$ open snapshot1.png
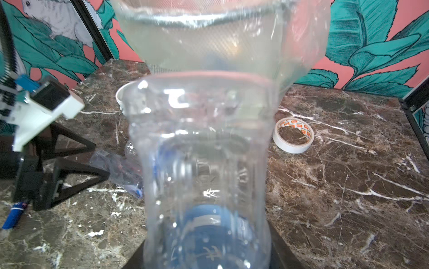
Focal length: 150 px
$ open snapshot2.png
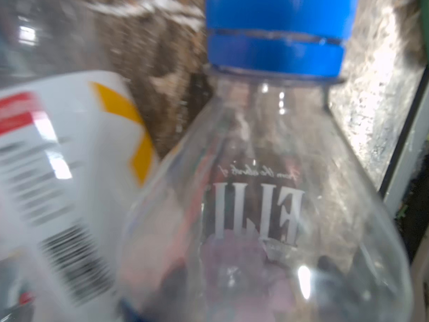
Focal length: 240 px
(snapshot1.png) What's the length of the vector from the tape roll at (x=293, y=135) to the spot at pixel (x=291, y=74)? About 25.8 centimetres
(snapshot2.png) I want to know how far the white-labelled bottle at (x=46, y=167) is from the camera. About 9.3 centimetres
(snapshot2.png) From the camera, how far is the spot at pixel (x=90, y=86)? About 10.1 centimetres
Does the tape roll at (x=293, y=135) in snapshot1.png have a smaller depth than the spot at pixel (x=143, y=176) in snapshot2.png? No
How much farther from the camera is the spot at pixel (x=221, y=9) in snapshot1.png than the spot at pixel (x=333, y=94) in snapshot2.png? 3.0 centimetres
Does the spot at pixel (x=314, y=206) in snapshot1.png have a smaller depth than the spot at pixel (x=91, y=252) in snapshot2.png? No
